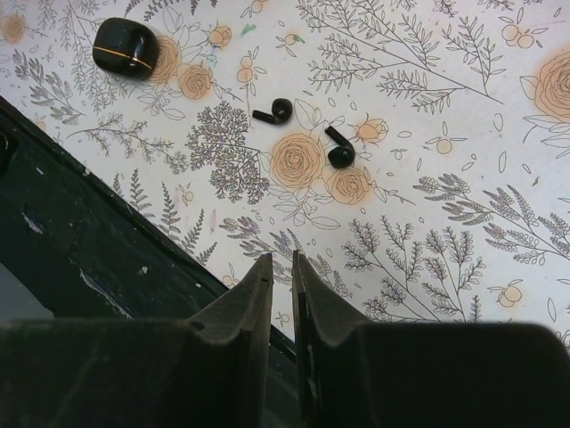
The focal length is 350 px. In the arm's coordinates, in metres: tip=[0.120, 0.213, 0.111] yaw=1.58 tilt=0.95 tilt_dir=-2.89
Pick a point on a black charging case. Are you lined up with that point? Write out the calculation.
Black charging case: at (126, 46)
Spot straight below the gripper: (328, 250)
Offset right in the picture ≈ -0.152 m
Offset up in the picture ≈ 0.154 m
Picture right, in the arm's axes = (cos(yaw), sin(yaw)) = (cos(1.58), sin(1.58)) = (-0.009, 1.000)
Picture up, in the arm's axes = (-sin(yaw), cos(yaw)) = (-1.000, -0.009)
Move = offset right · picture right + offset up · picture up = -0.152 · (-0.009, 1.000) + 0.154 · (-1.000, -0.009) = (-0.153, -0.153) m
Goal = tip + move = (0.120, 0.213) + (-0.153, -0.153) = (-0.033, 0.060) m
Length of the move = √((-0.153)² + (-0.153)²) = 0.216 m
Lined up (within 0.02 m)? 0.216 ≥ 0.02, so no
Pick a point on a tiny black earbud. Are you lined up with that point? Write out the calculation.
Tiny black earbud: at (341, 156)
Spot straight below the gripper: (328, 250)
Offset right in the picture ≈ 0.012 m
Offset up in the picture ≈ 0.063 m
Picture right, in the arm's axes = (cos(yaw), sin(yaw)) = (cos(1.58), sin(1.58)) = (-0.009, 1.000)
Picture up, in the arm's axes = (-sin(yaw), cos(yaw)) = (-1.000, -0.009)
Move = offset right · picture right + offset up · picture up = 0.012 · (-0.009, 1.000) + 0.063 · (-1.000, -0.009) = (-0.063, 0.011) m
Goal = tip + move = (0.120, 0.213) + (-0.063, 0.011) = (0.057, 0.224) m
Length of the move = √((-0.063)² + 0.011²) = 0.064 m
Lined up (within 0.02 m)? 0.064 ≥ 0.02, so no
